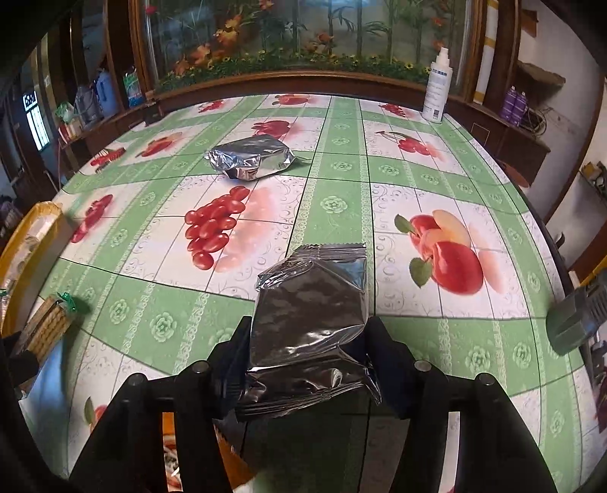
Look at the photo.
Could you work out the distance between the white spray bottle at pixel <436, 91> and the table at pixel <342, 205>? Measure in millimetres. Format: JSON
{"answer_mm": 379}

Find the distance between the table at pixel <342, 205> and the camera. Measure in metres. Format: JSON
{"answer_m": 0.191}

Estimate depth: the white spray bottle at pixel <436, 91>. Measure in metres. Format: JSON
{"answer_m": 0.314}

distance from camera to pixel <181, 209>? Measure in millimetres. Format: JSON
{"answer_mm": 192}

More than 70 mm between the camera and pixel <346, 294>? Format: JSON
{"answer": true}

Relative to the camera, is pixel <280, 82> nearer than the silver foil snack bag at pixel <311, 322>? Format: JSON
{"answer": false}

